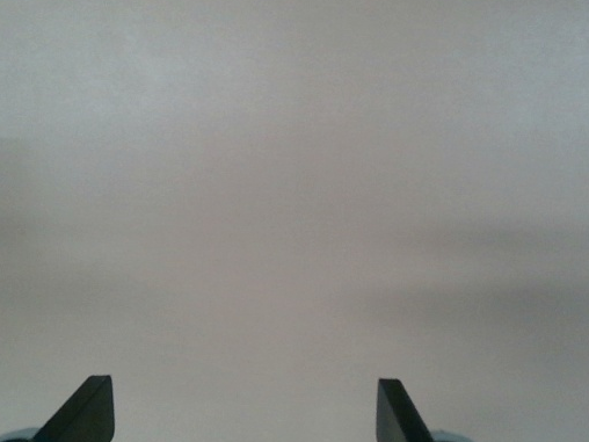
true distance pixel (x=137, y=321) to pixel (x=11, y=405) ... 24 centimeters
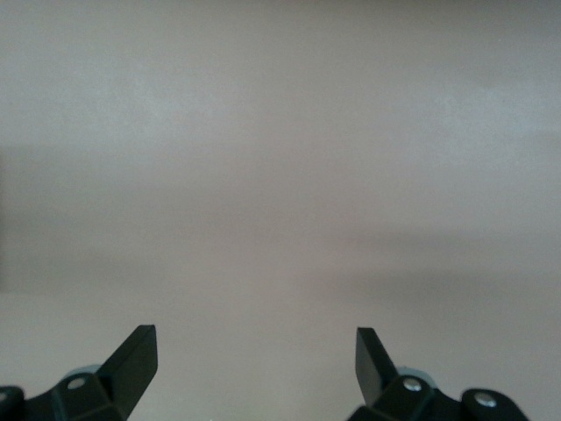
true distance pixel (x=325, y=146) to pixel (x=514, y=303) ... 43 centimeters
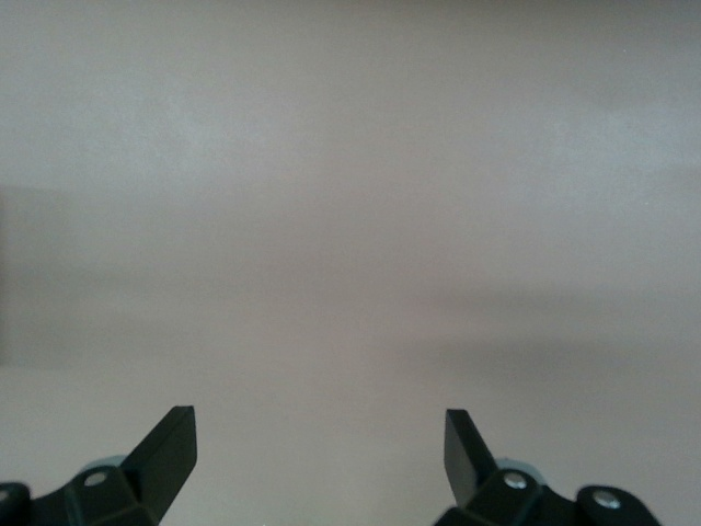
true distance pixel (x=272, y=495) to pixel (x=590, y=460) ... 47 centimeters
